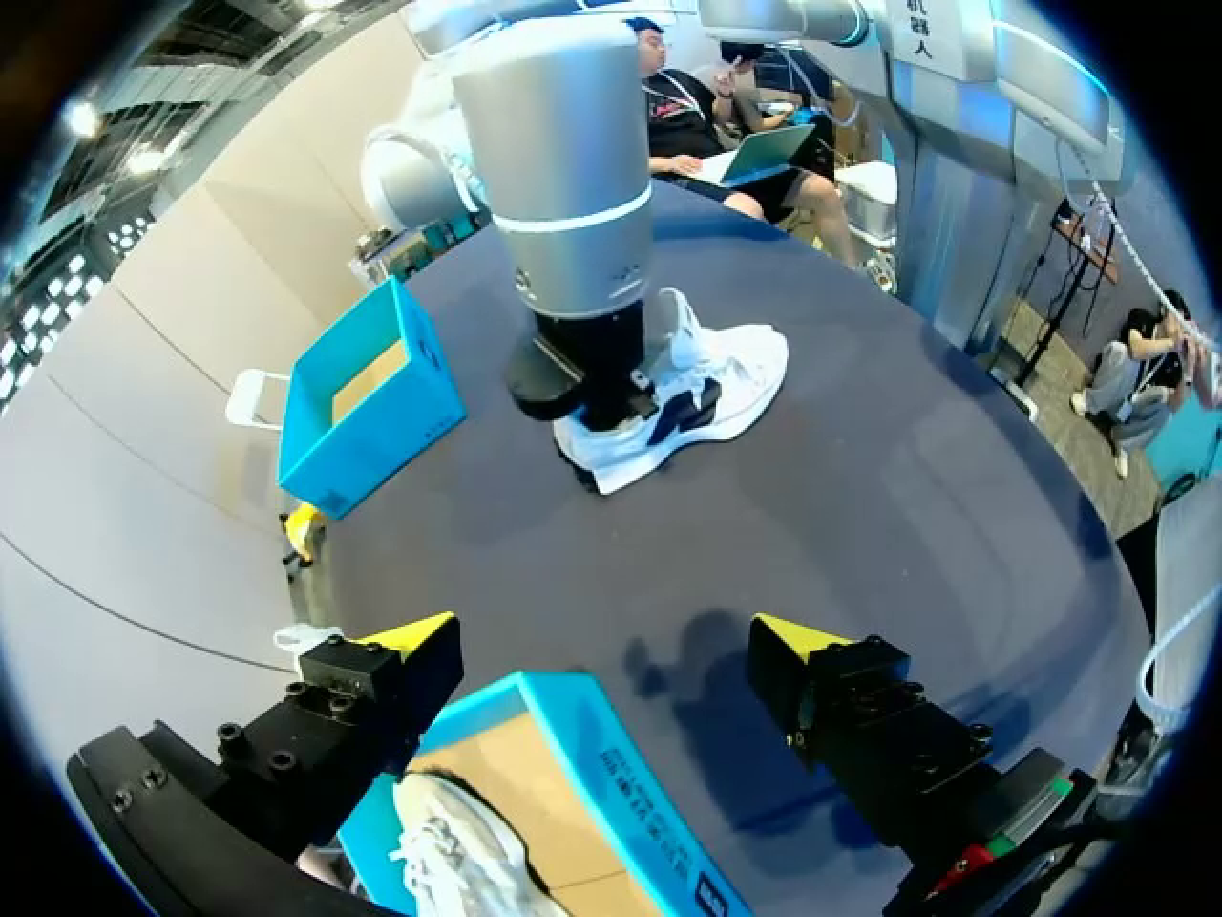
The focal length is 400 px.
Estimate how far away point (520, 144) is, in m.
0.142
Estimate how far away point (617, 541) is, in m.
0.427
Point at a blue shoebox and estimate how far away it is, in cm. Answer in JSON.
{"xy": [375, 400], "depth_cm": 47.6}
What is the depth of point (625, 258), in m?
0.217
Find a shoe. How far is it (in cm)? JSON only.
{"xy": [718, 381], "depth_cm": 40.5}
